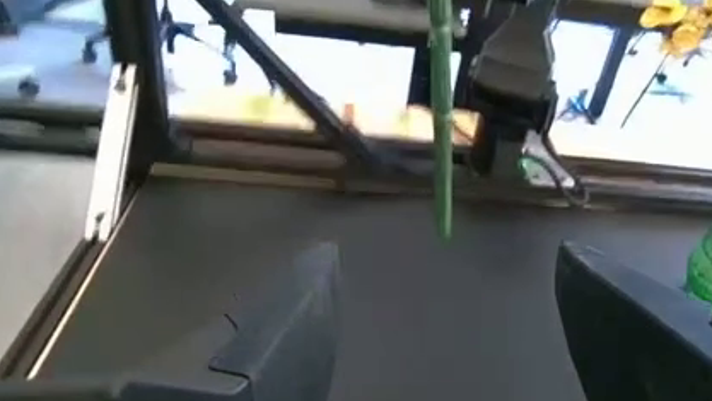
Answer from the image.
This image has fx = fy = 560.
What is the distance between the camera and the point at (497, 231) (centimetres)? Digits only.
55.5
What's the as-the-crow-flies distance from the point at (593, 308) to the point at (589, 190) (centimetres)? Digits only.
56.4
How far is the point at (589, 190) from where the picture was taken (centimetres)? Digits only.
60.3
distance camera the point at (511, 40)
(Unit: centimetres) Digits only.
49.6
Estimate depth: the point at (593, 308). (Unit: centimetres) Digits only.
8.7
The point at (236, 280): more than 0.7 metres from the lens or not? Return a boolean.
False
